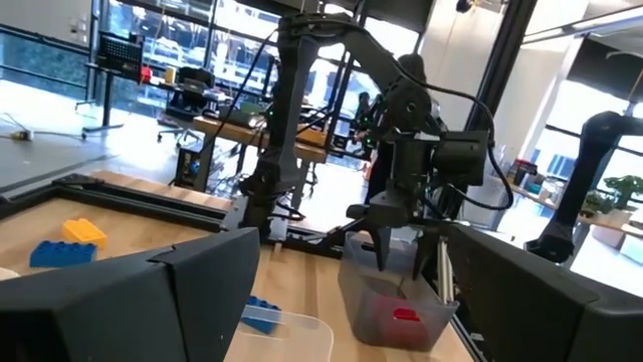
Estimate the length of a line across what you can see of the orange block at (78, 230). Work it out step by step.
Physical span ≈ 6.5 cm
Endpoints: (62, 227), (105, 236)
Span in the image = √((105 − 62)² + (236 − 227)²) = 44 px
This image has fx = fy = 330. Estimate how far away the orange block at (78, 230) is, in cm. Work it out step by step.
Depth = focal length × physical span / span in the image = 330 × 6.5 / 44 = 48.8 cm
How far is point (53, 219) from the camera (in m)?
0.525
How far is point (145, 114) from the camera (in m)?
4.171
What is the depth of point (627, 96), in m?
4.374
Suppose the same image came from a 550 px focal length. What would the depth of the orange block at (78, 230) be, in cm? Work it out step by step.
Depth = focal length × physical span / span in the image = 550 × 6.5 / 44 = 81.2 cm
